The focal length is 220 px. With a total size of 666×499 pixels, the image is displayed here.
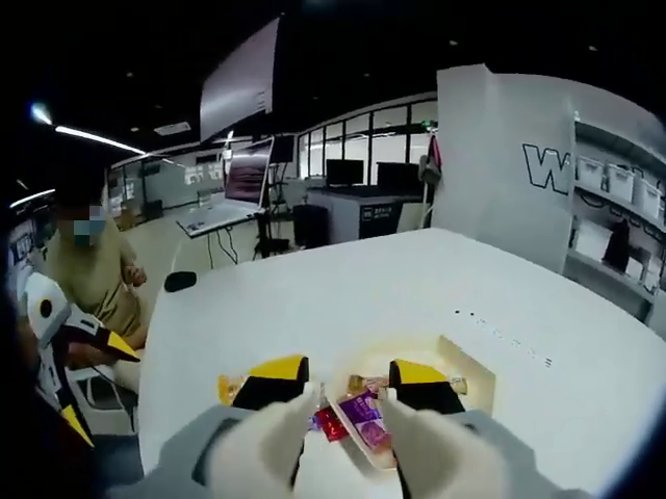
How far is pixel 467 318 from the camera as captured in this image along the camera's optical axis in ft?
1.26

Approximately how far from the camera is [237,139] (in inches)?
191.82

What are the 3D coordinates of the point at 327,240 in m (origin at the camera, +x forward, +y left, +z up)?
(2.700, 0.225, 0.242)

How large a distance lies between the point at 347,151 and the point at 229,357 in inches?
193.85

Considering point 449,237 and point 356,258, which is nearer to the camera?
point 356,258

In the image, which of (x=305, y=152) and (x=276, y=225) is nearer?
(x=276, y=225)

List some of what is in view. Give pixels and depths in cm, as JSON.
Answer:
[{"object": "tray", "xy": [474, 366], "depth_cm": 24.2}]

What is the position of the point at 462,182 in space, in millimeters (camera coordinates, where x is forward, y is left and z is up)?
(2093, -1305, 870)

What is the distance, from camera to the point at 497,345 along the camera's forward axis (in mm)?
303

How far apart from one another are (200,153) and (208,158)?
0.992ft

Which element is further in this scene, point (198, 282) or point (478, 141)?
point (478, 141)

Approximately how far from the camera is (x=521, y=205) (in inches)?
65.06

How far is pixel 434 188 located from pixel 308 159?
402.0 centimetres

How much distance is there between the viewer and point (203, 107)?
645 mm

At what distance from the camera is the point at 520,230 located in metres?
1.70

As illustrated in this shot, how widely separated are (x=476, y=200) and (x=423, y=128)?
5.550 feet

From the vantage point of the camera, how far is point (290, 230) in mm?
3558

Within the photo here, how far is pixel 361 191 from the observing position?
8.041 feet
